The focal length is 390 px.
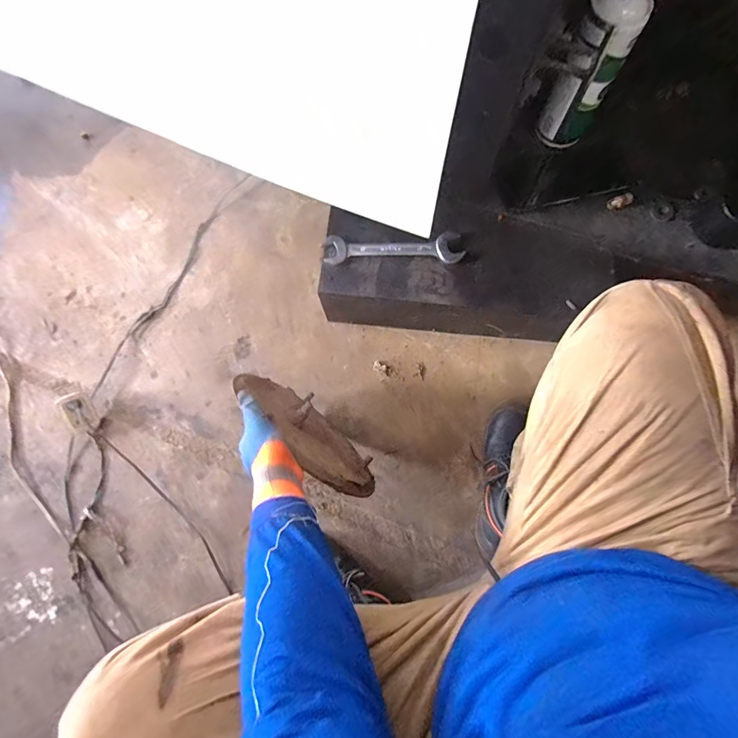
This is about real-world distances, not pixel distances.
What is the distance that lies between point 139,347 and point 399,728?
824 mm

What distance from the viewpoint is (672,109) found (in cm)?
48.6

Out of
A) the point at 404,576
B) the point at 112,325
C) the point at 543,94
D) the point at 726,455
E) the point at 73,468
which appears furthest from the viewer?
the point at 112,325

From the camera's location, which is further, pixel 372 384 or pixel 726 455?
pixel 372 384

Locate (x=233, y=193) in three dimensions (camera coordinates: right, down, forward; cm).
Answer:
(-32.8, -42.6, 94.7)

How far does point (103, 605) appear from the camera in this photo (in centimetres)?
71.1

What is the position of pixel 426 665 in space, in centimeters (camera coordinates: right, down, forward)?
(5.5, 28.5, 37.6)

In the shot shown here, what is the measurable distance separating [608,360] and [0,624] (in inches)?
42.30

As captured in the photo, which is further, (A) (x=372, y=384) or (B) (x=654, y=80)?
(A) (x=372, y=384)

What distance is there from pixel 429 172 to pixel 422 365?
414 mm

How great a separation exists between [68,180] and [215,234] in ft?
1.329

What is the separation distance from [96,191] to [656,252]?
1170 millimetres

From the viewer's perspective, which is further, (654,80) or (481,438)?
(481,438)

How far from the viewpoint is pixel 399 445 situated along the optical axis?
0.789 metres

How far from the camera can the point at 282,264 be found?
905mm

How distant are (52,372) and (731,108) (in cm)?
120.2

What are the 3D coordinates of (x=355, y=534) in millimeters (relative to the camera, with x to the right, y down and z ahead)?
(-25, 314, 743)

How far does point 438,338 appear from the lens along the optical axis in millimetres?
845

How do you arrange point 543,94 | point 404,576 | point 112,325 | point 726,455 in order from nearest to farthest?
point 726,455 → point 543,94 → point 404,576 → point 112,325

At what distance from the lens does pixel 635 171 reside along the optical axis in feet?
1.763

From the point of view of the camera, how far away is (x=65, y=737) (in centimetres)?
29.7

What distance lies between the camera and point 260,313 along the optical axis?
878 millimetres

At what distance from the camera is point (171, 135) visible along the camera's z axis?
0.581 metres
